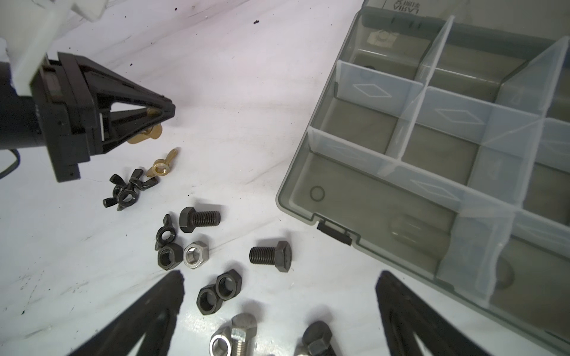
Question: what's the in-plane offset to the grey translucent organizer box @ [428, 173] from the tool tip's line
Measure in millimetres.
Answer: Right 107 millimetres, up 22 millimetres.

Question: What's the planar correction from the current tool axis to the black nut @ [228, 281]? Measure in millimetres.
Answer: Left 55 millimetres, down 105 millimetres.

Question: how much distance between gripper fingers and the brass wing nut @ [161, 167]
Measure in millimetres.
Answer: Roughly 229 millimetres.

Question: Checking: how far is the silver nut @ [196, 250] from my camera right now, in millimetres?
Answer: Roughly 229 millimetres.

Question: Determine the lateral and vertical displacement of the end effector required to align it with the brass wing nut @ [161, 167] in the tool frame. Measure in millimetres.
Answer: Left 154 millimetres, down 22 millimetres.

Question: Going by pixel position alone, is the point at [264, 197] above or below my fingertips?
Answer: Above.

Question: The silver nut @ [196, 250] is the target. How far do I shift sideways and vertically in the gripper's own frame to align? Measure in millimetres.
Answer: Left 96 millimetres, down 90 millimetres.

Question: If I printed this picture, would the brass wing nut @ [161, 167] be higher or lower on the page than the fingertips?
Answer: Higher.

